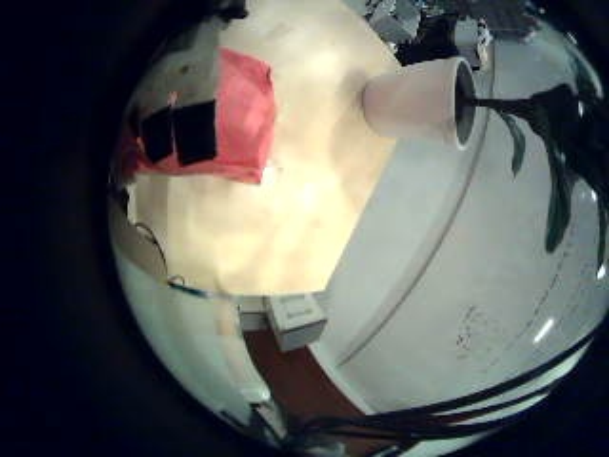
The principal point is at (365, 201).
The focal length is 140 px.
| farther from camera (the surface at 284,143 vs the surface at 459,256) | surface at 459,256 |
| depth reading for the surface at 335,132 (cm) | 28.9 |
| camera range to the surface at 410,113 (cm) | 22.1 |
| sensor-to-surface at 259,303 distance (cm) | 106.3 |
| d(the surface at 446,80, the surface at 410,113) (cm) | 8.5 |
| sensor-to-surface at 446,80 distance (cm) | 14.7 |
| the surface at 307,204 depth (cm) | 31.2 |
